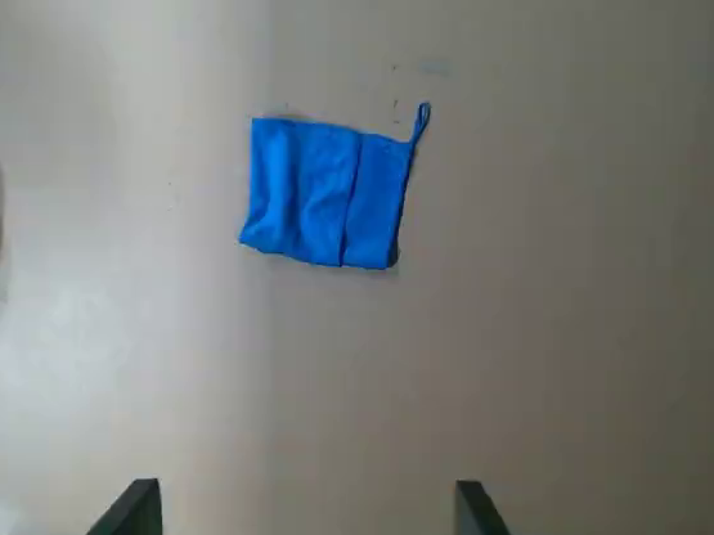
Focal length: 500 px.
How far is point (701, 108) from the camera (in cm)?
52.6
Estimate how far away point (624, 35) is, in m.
0.516
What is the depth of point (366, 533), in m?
0.631
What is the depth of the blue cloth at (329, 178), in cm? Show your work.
Real size: about 17.0 cm
Endpoints: (251, 170), (405, 187)
Size in pixels = sqrt((405 - 251)^2 + (187 - 170)^2) = 155 px
Depth = focal length * real size / size in pixels = 500 * 17.0 / 155 = 54.8 cm
